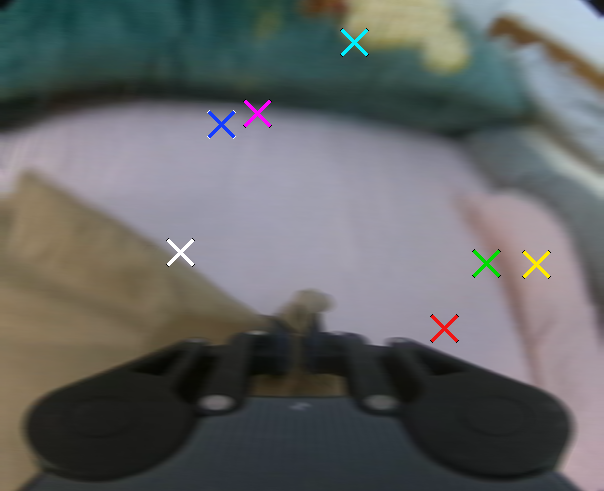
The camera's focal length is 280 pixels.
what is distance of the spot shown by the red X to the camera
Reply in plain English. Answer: The spot shown by the red X appears at a camera distance of 24.0 centimetres.
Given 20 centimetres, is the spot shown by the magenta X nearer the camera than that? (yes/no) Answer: no
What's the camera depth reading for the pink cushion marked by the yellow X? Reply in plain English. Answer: The camera sees the pink cushion marked by the yellow X at a depth of 26.4 centimetres.
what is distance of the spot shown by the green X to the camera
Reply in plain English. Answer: Judging by eye, the spot shown by the green X is 31.6 centimetres from the camera.
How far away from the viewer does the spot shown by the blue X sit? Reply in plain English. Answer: The camera's distance to the spot shown by the blue X comes out to 33.8 centimetres.
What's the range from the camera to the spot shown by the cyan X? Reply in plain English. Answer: The distance between the lens and the spot shown by the cyan X is 27.9 centimetres.
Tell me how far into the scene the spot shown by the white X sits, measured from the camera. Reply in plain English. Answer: The camera depth at the spot shown by the white X is 21.5 centimetres.
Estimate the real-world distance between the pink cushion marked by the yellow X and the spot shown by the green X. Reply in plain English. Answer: A straight line from the pink cushion marked by the yellow X to the spot shown by the green X would be 7.7 centimetres long.
